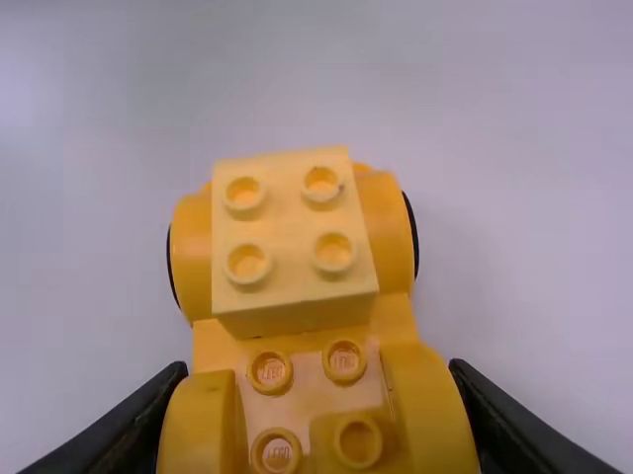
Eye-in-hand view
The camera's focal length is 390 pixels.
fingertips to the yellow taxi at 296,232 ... 4.0 centimetres
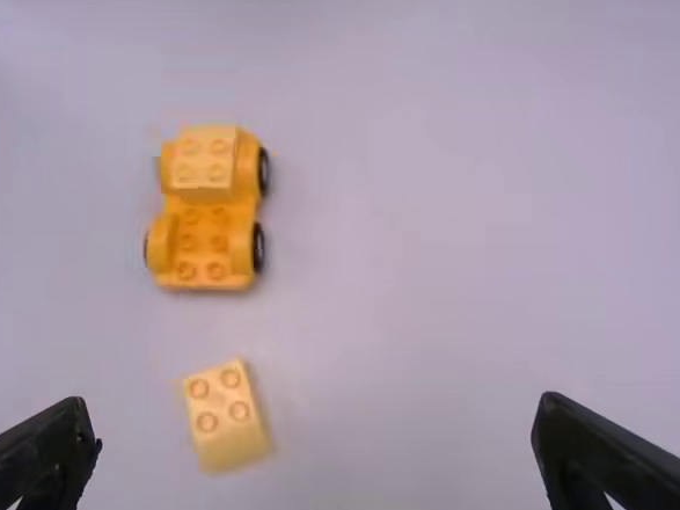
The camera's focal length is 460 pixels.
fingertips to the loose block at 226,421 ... 13.6 centimetres
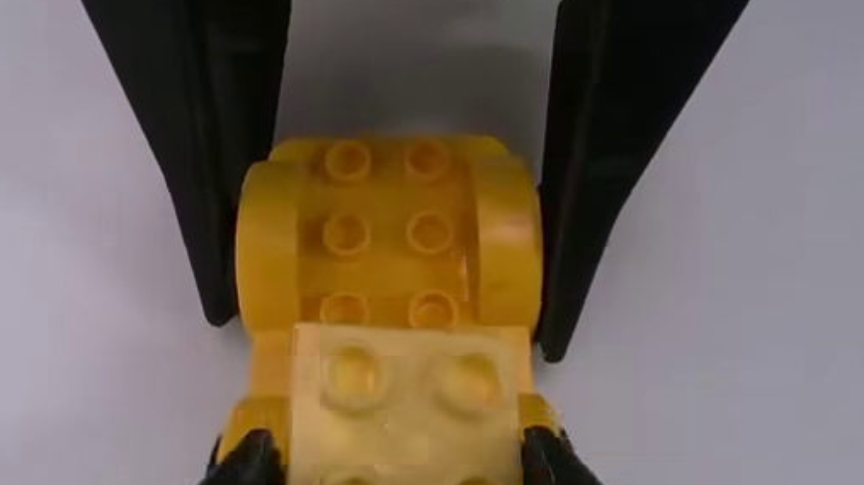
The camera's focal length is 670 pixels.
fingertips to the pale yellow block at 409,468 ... 0.8 centimetres
